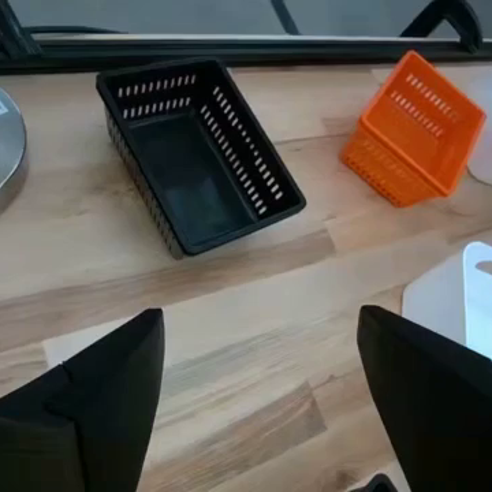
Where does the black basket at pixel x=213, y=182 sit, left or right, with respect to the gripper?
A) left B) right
A
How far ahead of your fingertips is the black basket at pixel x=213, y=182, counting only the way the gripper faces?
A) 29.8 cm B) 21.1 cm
A
